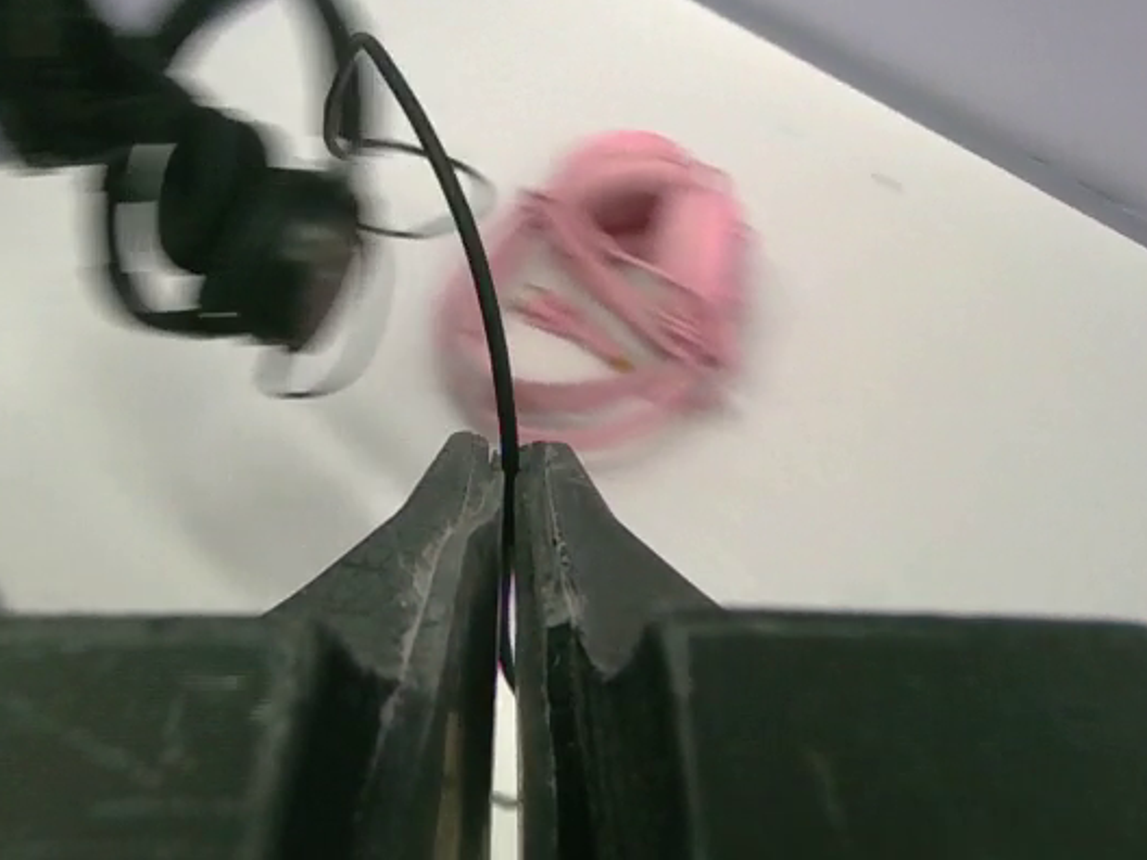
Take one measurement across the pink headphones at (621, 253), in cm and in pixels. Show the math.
Real size ≈ 18.4 cm
Opposite edges: (600, 137), (653, 427)
Size in the image = √((653 − 600)² + (427 − 137)²) = 295 px
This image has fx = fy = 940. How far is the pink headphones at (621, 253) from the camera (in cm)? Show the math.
Depth = focal length × real size / size in the image = 940 × 18.4 / 295 = 58.6 cm
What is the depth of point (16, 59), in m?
0.344
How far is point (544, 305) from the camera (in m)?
0.636
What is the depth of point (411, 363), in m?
0.623
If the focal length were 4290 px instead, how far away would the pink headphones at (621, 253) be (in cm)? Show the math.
Depth = focal length × real size / size in the image = 4290 × 18.4 / 295 = 267.6 cm
